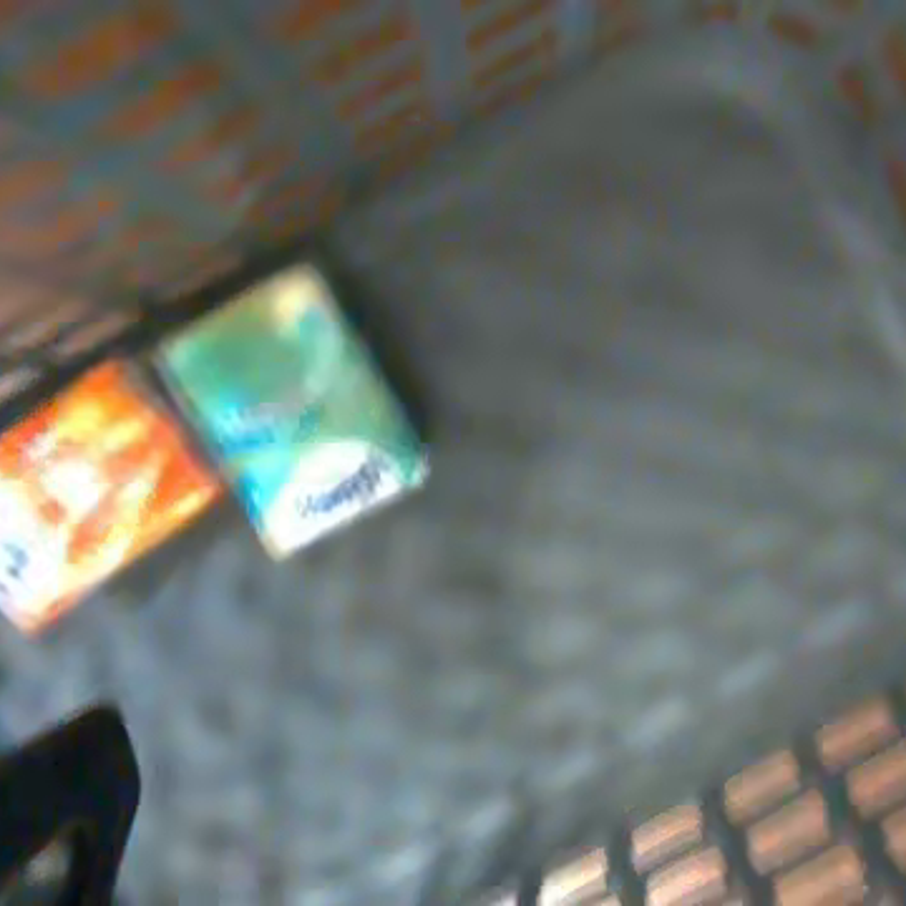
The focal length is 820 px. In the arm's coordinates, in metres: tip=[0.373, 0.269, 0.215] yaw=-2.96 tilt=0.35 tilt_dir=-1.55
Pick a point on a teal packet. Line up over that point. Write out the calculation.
Teal packet: at (270, 373)
Going straight down, the gripper lands at: (510, 493)
Offset right in the image ≈ -0.072 m
Offset up in the image ≈ 0.041 m
Image right, in the arm's axes = (cos(yaw), sin(yaw)) = (cos(-2.96), sin(-2.96)) = (-0.984, -0.181)
Image up, in the arm's axes = (-sin(yaw), cos(yaw)) = (0.181, -0.984)
Move = offset right × image right + offset up × image up = -0.072 × (-0.984, -0.181) + 0.041 × (0.181, -0.984) = (0.078, -0.027) m
Target = tip + move = (0.373, 0.269) + (0.078, -0.027) = (0.451, 0.242) m
Length of the move = √(0.078² + (-0.027)²) = 0.083 m
Lined up before the move (within 0.02 m)? 0.083 ≥ 0.02, so no
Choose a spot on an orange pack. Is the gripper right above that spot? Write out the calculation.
Orange pack: at (84, 486)
Going straight down, the gripper lands at: (510, 493)
Offset right in the image ≈ -0.130 m
Offset up in the image ≈ 0.006 m
Image right, in the arm's axes = (cos(yaw), sin(yaw)) = (cos(-2.96), sin(-2.96)) = (-0.984, -0.181)
Image up, in the arm's axes = (-sin(yaw), cos(yaw)) = (0.181, -0.984)
Move = offset right × image right + offset up × image up = -0.130 × (-0.984, -0.181) + 0.006 × (0.181, -0.984) = (0.129, 0.018) m
Target = tip + move = (0.373, 0.269) + (0.129, 0.018) = (0.502, 0.287) m
Length of the move = √(0.129² + 0.018²) = 0.130 m
Lined up (within 0.02 m)? 0.130 ≥ 0.02, so no
